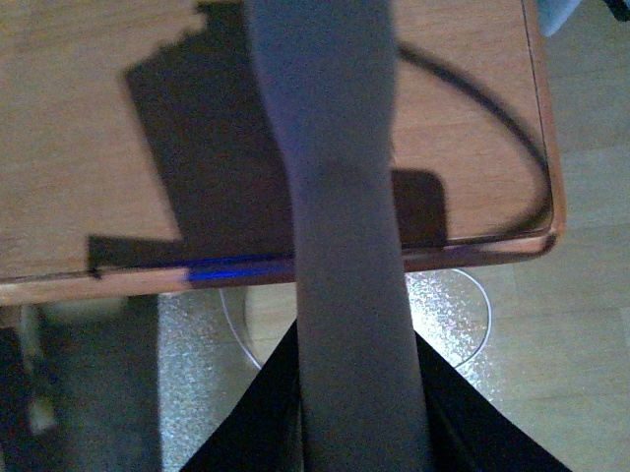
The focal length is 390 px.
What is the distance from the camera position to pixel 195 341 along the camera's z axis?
27.10 inches

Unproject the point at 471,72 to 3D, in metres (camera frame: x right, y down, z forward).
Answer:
(0.060, -0.065, 0.150)

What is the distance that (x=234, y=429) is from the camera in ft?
0.205

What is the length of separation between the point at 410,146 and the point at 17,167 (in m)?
0.170

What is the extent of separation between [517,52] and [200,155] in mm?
131

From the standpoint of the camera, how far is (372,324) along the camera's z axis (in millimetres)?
72

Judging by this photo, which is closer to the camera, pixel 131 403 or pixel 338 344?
pixel 338 344

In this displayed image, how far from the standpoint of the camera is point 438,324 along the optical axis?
65.3cm

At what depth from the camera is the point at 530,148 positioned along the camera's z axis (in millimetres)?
144

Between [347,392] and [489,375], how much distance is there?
669 millimetres

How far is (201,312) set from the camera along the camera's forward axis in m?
0.693

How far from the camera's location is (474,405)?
2.67 inches

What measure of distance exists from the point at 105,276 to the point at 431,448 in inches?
5.63

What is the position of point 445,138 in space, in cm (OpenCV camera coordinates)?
(4.9, -3.9, 14.9)

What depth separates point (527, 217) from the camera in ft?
0.467

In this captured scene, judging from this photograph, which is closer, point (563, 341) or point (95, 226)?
point (95, 226)

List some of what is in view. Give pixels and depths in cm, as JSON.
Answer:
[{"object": "long tool handle", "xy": [335, 197], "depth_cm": 8.1}]
